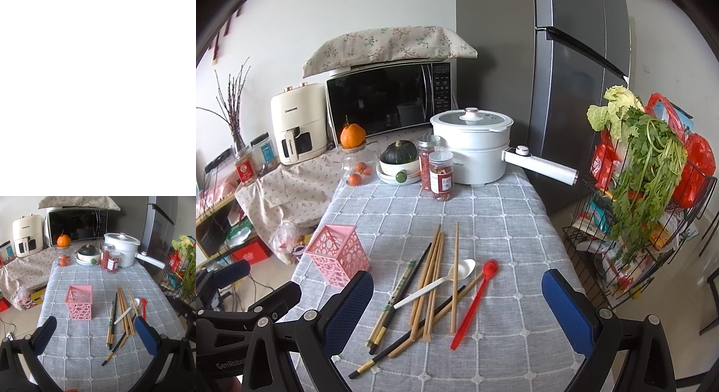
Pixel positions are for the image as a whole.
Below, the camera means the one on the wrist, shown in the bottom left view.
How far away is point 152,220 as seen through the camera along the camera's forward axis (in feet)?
1.390

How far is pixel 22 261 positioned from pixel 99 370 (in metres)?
0.727

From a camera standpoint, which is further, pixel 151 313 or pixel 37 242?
pixel 37 242

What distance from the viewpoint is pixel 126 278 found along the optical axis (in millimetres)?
488

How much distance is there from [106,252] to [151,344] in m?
0.473

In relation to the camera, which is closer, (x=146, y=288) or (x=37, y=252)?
(x=146, y=288)

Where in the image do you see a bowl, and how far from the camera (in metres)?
(88,258), 0.490 metres

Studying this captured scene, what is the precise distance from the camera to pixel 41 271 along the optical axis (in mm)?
596

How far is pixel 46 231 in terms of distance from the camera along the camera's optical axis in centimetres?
43.7

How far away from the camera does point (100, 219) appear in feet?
1.759

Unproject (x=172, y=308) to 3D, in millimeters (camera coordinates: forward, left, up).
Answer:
(348, -370, -77)

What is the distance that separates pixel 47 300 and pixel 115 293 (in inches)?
11.80

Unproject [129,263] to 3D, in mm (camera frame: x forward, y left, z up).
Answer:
(543, -199, 190)

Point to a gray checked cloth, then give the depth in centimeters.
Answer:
(84,347), 24.5 centimeters

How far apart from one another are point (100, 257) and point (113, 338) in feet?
1.440

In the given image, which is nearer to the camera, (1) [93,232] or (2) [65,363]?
(2) [65,363]

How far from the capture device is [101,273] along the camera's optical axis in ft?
1.647

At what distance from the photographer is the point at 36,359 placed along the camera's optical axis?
4.2cm

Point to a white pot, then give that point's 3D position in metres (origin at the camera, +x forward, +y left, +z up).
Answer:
[122, 249], at (0.459, -0.136, 0.248)

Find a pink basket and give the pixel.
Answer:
(79, 301)

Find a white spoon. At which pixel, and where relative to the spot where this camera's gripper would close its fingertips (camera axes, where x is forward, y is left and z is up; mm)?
(127, 310), offset (197, -113, -32)

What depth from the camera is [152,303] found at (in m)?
0.377
